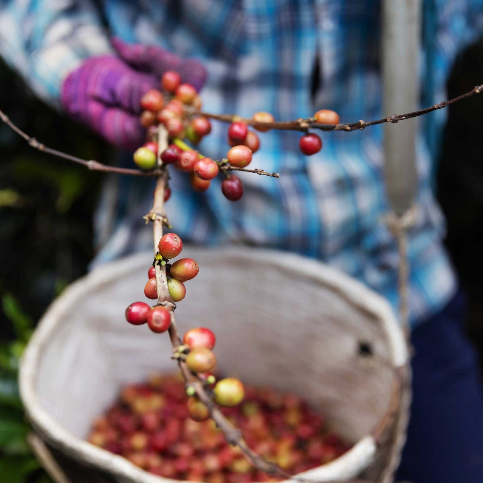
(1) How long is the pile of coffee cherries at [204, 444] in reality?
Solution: 23.3 centimeters
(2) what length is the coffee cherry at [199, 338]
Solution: 1.6 centimeters
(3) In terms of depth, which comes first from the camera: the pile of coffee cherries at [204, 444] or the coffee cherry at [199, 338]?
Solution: The coffee cherry
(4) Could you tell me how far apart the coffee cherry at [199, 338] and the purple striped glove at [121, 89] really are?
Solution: 24.6 centimeters
